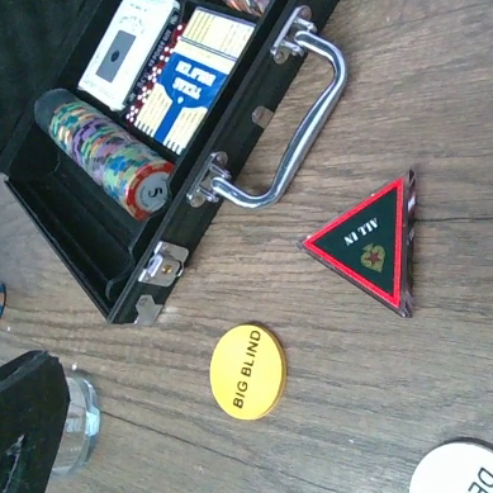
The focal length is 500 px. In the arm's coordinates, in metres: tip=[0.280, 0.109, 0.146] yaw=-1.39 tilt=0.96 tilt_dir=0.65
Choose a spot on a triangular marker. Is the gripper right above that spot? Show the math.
Triangular marker: at (370, 240)
Spot straight below the gripper: (473, 391)
Gap right in the picture ≈ -0.035 m
Gap up in the picture ≈ 0.066 m
Picture right, in the arm's axes = (cos(yaw), sin(yaw)) = (cos(-1.39), sin(-1.39)) = (0.180, -0.984)
Picture up, in the arm's axes = (-sin(yaw), cos(yaw)) = (0.984, 0.180)
Move = gap right × picture right + gap up × picture up = -0.035 × (0.180, -0.984) + 0.066 × (0.984, 0.180) = (0.059, 0.046) m
Target = tip + move = (0.280, 0.109) + (0.059, 0.046) = (0.339, 0.155) m
Distance to move = √(0.059² + 0.046²) = 0.075 m
Lined up (within 0.02 m)? 0.075 ≥ 0.02, so no
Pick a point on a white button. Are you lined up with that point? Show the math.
White button: at (472, 483)
Spot straight below the gripper: (473, 391)
Gap right in the picture ≈ -0.004 m
Gap up in the picture ≈ -0.033 m
Picture right, in the arm's axes = (cos(yaw), sin(yaw)) = (cos(-1.39), sin(-1.39)) = (0.180, -0.984)
Picture up, in the arm's axes = (-sin(yaw), cos(yaw)) = (0.984, 0.180)
Move = gap right × picture right + gap up × picture up = -0.004 × (0.180, -0.984) + (-0.033) × (0.984, 0.180) = (-0.033, -0.002) m
Target = tip + move = (0.280, 0.109) + (-0.033, -0.002) = (0.247, 0.107) m
Distance to move = √((-0.033)² + (-0.002)²) = 0.033 m
Lined up (within 0.02 m)? 0.033 ≥ 0.02, so no
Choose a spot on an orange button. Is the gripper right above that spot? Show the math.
Orange button: at (246, 370)
Spot straight below the gripper: (473, 391)
Gap right in the picture ≈ -0.113 m
Gap up in the picture ≈ 0.010 m
Picture right, in the arm's axes = (cos(yaw), sin(yaw)) = (cos(-1.39), sin(-1.39)) = (0.180, -0.984)
Picture up, in the arm's axes = (-sin(yaw), cos(yaw)) = (0.984, 0.180)
Move = gap right × picture right + gap up × picture up = -0.113 × (0.180, -0.984) + 0.010 × (0.984, 0.180) = (-0.011, 0.113) m
Target = tip + move = (0.280, 0.109) + (-0.011, 0.113) = (0.269, 0.222) m
Distance to move = √((-0.011)² + 0.113²) = 0.114 m
Lined up (within 0.02 m)? 0.114 ≥ 0.02, so no
